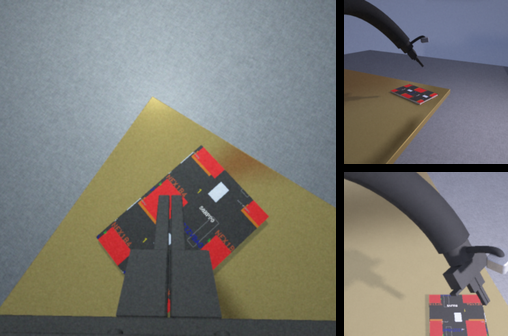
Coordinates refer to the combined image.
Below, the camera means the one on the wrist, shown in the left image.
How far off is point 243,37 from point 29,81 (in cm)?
147.4

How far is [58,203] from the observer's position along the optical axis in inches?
39.96

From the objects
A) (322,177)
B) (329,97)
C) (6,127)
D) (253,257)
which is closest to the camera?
(253,257)

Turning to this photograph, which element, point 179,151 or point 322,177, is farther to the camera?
point 322,177

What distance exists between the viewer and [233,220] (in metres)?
0.256

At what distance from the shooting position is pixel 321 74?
1056mm

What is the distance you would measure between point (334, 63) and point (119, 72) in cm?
139.9

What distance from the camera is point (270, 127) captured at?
1.021 meters

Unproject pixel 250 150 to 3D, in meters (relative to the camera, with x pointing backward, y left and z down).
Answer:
(-1.007, -0.500, -0.104)

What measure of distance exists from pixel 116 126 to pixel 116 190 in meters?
0.875

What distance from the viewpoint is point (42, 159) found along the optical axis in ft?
3.479

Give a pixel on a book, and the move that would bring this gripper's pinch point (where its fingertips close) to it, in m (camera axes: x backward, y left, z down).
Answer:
[205,213], offset (-0.136, -0.057, 0.048)

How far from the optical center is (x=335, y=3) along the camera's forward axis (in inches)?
44.25

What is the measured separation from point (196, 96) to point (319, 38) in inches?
35.80

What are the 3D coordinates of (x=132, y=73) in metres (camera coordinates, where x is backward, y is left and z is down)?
(-1.118, 0.234, -0.628)

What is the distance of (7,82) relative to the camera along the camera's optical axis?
115.2 centimetres

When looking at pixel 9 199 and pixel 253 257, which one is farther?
pixel 9 199

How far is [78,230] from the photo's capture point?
10.81 inches
